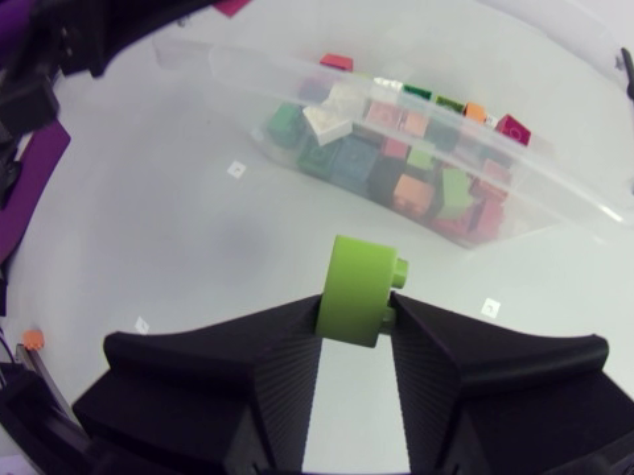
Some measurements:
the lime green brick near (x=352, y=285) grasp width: 18 mm
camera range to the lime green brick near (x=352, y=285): 81 mm
